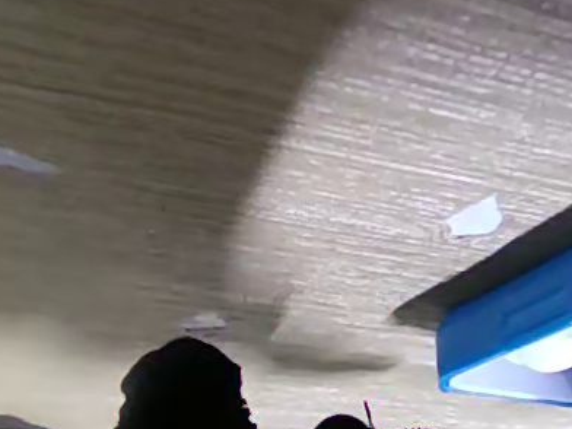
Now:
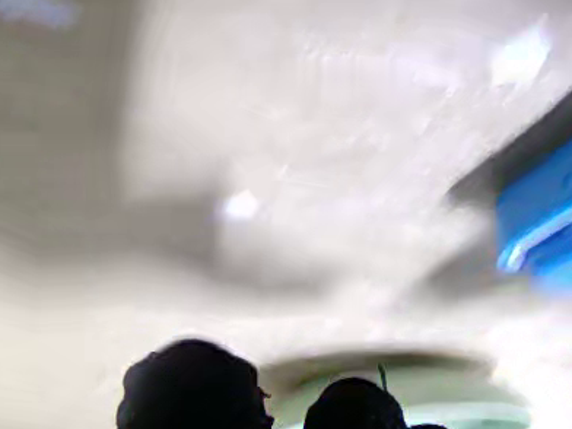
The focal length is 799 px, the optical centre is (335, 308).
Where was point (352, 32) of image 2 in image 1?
[315, 193]
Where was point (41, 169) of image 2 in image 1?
[17, 281]
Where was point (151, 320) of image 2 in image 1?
hidden
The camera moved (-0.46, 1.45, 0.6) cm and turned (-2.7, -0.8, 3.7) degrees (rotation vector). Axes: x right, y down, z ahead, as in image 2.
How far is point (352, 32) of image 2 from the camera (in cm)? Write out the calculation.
Match in image 1: (315, 193)
Lens distortion: small
With the camera's turn undone = (315, 193) rotated by (2.7, 0.8, -3.7) degrees = (317, 156)
Disparity in y = 156 - 32 = 124 px
Pixels from centre = 156 - 308 = -152 px
Depth = (focal length * move down - pixels from centre * move ahead) / disparity = (799 * 1.45 - (-152) * 0.6) / 124 = (1158.55 - (-91.2)) / 124 = 1249.75 / 124 = 10.1 cm
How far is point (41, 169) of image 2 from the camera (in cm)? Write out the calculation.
Match in image 1: (17, 281)
Lens distortion: small
With the camera's turn undone = (17, 281) rotated by (2.7, 0.8, -3.7) degrees = (27, 264)
Disparity in y = 264 - 169 = 95 px
Pixels from centre = 264 - 308 = -44 px
Depth = (focal length * move down - pixels from centre * move ahead) / disparity = (799 * 1.45 - (-44) * 0.6) / 95 = (1158.55 - (-26.4)) / 95 = 1184.95 / 95 = 12.5 cm
